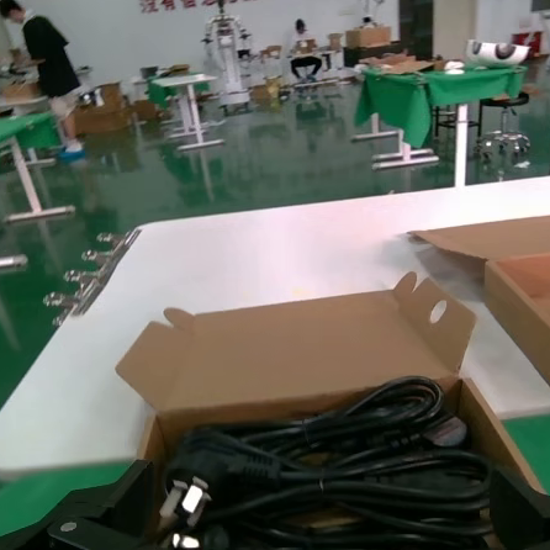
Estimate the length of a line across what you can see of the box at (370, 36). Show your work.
Physical size: about 43.5 cm
Opposite edges: (345, 39), (389, 35)
Size in the image = sqrt((389 - 345)^2 + (39 - 35)^2) = 44 px
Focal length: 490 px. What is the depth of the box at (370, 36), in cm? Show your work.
Depth = focal length * physical size / size in the image = 490 * 43.5 / 44 = 484.4 cm
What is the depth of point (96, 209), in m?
3.639
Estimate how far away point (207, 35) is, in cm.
604.5
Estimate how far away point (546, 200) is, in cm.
75.5
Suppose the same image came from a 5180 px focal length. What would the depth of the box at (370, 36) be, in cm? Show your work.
Depth = focal length * physical size / size in the image = 5180 * 43.5 / 44 = 5121.1 cm
